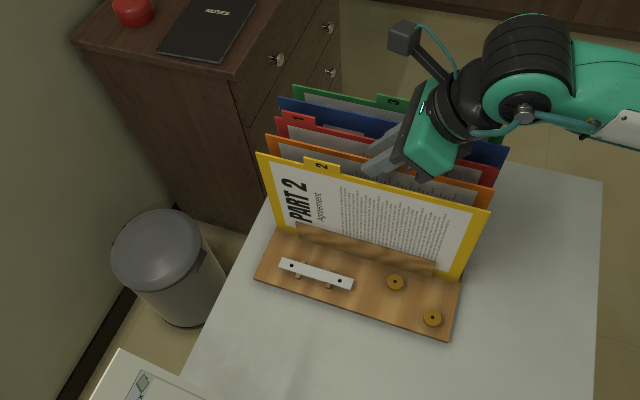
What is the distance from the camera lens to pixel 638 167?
5.615 ft

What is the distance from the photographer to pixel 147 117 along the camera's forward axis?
4.006 ft

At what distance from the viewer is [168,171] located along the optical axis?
1.452 meters

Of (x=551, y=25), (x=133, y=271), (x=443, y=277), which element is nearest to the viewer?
(x=551, y=25)

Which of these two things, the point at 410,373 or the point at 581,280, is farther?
the point at 581,280

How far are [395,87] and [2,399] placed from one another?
1.739 meters

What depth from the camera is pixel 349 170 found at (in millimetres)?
604

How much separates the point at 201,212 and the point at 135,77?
25.46 inches

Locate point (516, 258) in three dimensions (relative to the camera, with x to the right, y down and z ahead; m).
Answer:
(0.311, 0.092, 0.722)

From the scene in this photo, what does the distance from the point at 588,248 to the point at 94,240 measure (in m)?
1.220

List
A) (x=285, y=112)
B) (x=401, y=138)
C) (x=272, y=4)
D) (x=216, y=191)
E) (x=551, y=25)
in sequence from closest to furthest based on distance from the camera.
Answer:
(x=551, y=25) < (x=401, y=138) < (x=285, y=112) < (x=272, y=4) < (x=216, y=191)

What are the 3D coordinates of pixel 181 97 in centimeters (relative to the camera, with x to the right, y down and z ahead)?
(-33.0, -24.4, 109.0)

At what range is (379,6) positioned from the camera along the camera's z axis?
232.9 cm

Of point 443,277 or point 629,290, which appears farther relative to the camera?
point 629,290

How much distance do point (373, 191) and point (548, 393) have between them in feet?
1.203

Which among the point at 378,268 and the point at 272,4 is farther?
the point at 272,4

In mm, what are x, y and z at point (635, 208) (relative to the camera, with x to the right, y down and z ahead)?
(1120, 30, 1621)

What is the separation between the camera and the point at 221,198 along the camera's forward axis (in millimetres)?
1483

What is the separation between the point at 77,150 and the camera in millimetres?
1162

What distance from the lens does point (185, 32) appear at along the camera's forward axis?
99.9 cm

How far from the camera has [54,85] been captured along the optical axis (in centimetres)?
104.7

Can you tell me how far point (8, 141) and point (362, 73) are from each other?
57.84 inches

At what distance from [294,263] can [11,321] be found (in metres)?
0.824
